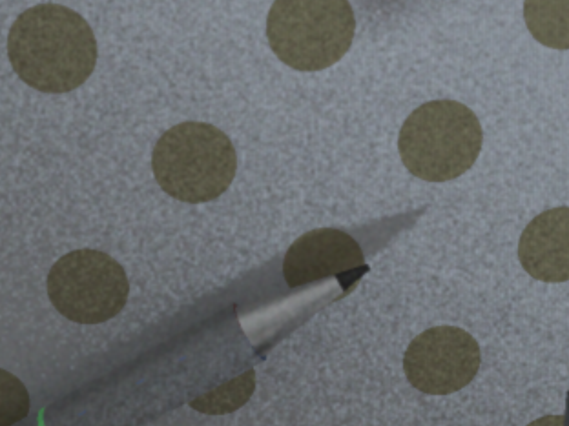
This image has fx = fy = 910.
the marker at (119, 403) z-depth (cm) = 19.2
sensor-to-spot at (177, 11) distance (cm) = 18.1
the spot at (248, 42) camera range (cm) = 18.5
